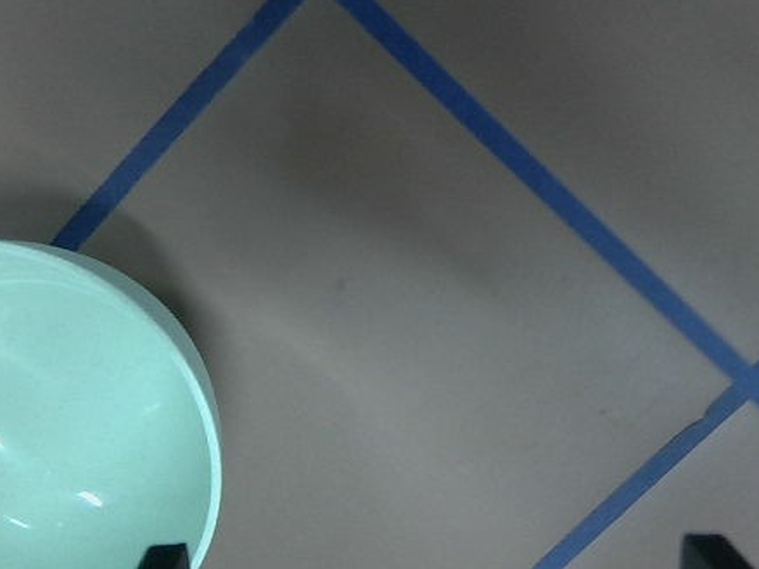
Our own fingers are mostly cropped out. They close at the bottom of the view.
Along the tool axis, the green bowl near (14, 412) sits beyond the tool tip by 15.2 cm.
For alignment with the green bowl, the direction of travel is left.
